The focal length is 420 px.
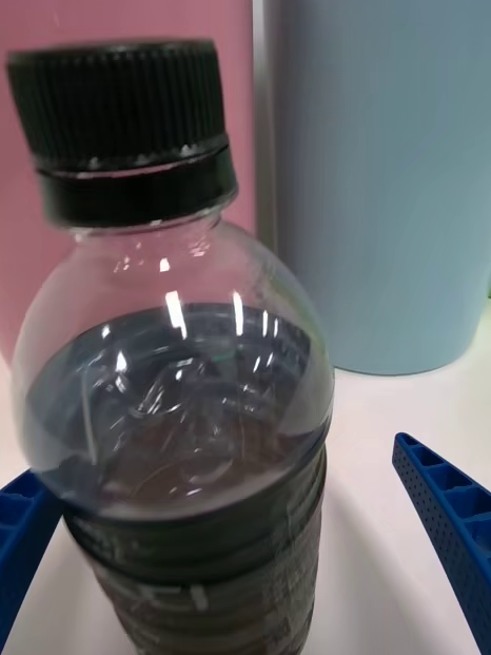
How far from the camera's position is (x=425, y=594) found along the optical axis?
0.523ft

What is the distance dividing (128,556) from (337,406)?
7.38 inches

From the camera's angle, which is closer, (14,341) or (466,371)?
(14,341)

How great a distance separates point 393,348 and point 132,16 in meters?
0.211

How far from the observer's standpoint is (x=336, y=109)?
0.193 metres

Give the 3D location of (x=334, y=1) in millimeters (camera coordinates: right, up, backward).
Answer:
(37, 135, -172)

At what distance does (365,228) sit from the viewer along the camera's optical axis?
0.708ft

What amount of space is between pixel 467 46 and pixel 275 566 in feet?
0.649

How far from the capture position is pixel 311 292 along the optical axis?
256 millimetres

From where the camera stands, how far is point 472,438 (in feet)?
0.732

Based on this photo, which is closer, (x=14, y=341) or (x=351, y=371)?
(x=14, y=341)

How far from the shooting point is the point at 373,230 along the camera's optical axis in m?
0.215

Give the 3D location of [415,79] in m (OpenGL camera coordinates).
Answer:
(0.071, 0.104, -0.174)

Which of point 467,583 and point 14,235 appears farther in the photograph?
point 14,235

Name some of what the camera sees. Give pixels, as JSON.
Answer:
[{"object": "bottle", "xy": [170, 416]}]

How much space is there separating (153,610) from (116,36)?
0.503ft

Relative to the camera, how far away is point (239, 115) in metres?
0.169

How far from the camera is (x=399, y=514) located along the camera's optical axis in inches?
7.46
